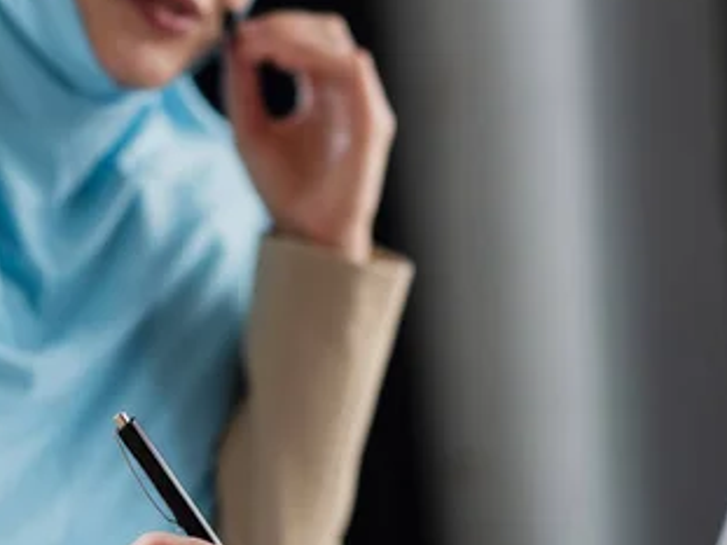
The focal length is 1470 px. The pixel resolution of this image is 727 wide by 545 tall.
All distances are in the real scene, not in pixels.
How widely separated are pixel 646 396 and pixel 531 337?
0.33 ft

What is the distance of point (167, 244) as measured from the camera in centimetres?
97

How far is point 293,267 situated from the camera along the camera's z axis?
0.96 meters

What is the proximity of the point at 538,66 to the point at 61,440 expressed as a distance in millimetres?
442

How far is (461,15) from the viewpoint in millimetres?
1070

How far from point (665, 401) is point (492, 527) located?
170 millimetres

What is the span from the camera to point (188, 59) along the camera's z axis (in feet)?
3.24

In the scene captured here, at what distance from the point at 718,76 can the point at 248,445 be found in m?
0.47

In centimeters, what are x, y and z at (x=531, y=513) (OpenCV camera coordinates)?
(12, 17, 106)

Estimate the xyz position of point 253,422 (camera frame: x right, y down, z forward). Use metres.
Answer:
(-0.07, 0.10, 0.95)

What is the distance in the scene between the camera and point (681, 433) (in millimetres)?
1107

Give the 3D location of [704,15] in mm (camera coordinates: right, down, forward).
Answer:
(259, -196, 1143)

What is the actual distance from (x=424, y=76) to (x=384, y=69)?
0.03 metres

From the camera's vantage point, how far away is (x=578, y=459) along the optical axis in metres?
1.07

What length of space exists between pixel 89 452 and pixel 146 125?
8.9 inches

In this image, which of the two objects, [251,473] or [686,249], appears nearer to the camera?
[251,473]

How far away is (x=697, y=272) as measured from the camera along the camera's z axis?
112 cm

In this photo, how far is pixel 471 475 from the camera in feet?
3.42

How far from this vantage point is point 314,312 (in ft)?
3.18

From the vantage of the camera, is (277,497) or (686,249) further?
(686,249)

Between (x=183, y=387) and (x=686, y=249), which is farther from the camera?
(x=686, y=249)
